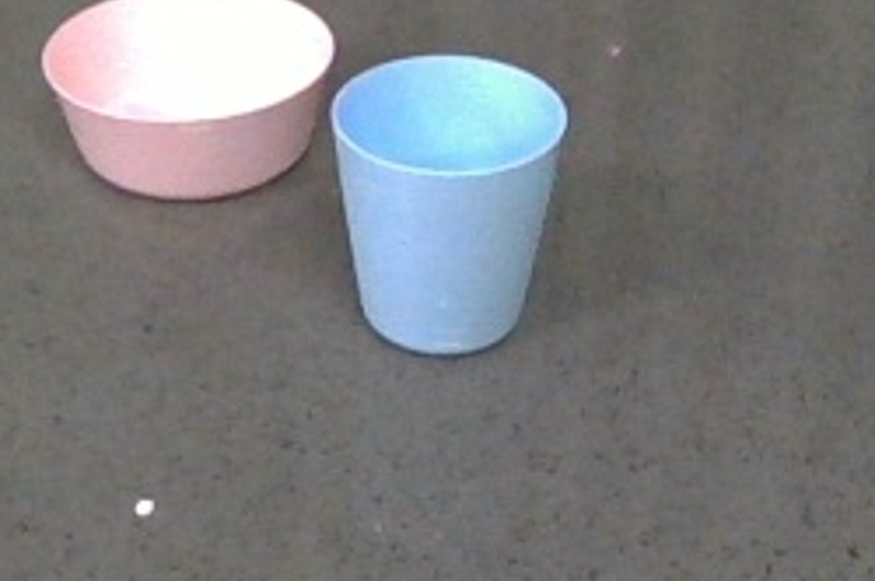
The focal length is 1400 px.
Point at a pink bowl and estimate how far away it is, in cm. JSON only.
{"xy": [183, 82], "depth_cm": 62.5}
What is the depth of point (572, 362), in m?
0.47
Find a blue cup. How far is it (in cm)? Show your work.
Position in the image: (446, 141)
Edge pixels: (449, 57), (449, 351)
Apparent size = 351 - 57 = 294 px
Real size ~ 10.3 cm
Distance = focal length * real size / apparent size = 1400 * 10.3 / 294 = 49.0 cm
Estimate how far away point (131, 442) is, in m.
0.44
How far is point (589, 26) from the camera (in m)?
0.69
